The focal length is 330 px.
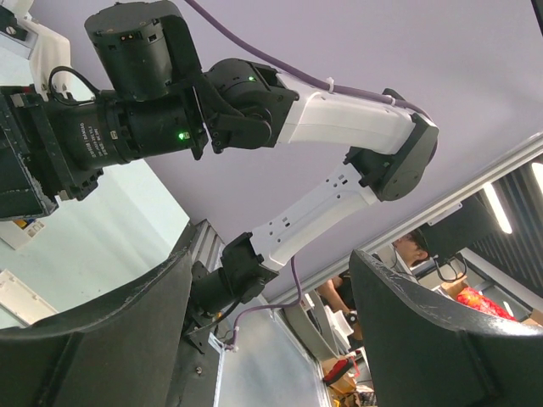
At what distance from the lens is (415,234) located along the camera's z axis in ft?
3.42

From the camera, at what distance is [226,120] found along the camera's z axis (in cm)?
27.8

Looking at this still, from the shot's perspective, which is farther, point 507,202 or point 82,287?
point 507,202

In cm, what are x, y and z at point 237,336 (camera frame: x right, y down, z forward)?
(-7.0, 24.9, 63.2)

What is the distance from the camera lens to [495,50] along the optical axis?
769 mm

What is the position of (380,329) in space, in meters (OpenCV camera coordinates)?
(0.034, 0.040, 0.106)

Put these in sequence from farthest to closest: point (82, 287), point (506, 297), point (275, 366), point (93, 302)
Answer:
1. point (506, 297)
2. point (275, 366)
3. point (82, 287)
4. point (93, 302)

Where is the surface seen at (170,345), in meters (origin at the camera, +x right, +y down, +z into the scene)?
(-0.037, 0.049, 0.116)

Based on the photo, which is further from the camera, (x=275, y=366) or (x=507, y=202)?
(x=507, y=202)

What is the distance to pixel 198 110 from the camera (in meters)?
0.29

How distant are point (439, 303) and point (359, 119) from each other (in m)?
0.31

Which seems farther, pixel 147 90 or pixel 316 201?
pixel 316 201

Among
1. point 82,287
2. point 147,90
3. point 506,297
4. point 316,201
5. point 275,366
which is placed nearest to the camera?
point 147,90

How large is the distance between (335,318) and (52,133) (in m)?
1.41

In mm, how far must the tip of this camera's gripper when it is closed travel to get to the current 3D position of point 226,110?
167

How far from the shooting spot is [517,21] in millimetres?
753

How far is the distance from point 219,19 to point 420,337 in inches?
30.39

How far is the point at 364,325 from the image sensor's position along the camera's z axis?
0.12 meters

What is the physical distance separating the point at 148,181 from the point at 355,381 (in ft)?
12.28

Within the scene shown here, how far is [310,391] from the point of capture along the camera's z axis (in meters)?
0.82

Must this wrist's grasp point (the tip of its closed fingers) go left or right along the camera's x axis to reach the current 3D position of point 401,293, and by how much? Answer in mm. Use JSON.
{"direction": "right", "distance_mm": 38}

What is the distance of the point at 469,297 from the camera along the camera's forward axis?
13.252 ft

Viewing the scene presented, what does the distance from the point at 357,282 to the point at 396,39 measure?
773 mm

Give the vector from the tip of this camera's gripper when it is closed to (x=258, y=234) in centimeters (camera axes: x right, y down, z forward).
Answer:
(-2.3, 2.6, 36.7)

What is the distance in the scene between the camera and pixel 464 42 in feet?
2.48

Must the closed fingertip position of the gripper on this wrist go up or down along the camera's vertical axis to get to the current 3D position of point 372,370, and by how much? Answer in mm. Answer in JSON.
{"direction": "down", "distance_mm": 40}

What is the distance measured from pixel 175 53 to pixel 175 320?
20.7 centimetres
